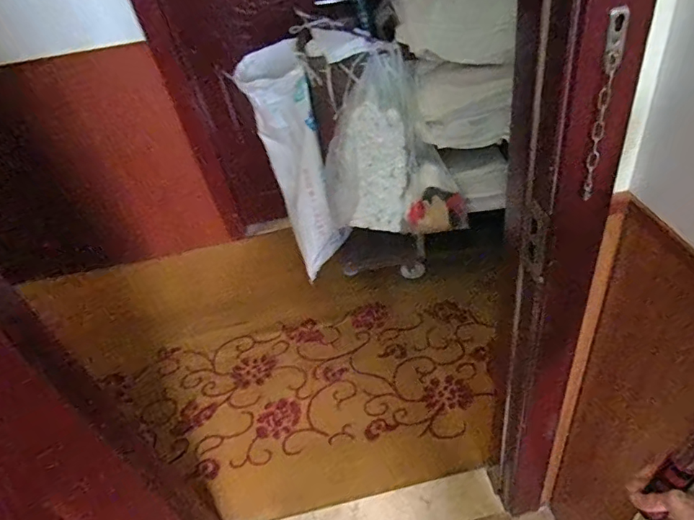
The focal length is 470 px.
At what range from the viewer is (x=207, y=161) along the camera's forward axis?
85.42 inches

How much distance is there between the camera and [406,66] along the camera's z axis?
1378mm

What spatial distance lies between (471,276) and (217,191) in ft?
4.008

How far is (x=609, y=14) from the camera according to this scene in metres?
0.465

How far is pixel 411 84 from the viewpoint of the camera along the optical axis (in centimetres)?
139.7

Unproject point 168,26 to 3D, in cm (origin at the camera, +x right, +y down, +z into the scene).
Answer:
(-67.0, -88.5, 184.8)

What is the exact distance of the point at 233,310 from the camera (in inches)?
78.64

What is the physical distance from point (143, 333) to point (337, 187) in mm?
992

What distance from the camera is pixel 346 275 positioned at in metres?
1.993

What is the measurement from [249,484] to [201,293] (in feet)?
2.729

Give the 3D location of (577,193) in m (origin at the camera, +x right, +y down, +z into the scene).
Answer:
(0.306, -0.088, 0.607)

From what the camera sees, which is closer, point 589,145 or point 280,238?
point 589,145

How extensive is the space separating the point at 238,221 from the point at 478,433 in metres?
1.435

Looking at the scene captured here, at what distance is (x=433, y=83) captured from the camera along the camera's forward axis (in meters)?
1.328

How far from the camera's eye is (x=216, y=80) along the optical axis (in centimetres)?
199.6

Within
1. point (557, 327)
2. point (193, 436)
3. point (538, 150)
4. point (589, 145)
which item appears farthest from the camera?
point (193, 436)

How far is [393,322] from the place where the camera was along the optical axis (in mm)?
1862

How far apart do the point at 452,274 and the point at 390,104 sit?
775mm

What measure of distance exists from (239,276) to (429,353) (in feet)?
2.864

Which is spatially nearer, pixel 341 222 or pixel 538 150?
pixel 538 150

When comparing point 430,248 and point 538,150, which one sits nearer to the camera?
point 538,150

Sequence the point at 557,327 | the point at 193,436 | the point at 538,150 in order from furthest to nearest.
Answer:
the point at 193,436
the point at 557,327
the point at 538,150

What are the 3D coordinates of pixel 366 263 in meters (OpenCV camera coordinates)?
(0.084, 0.014, 1.978)
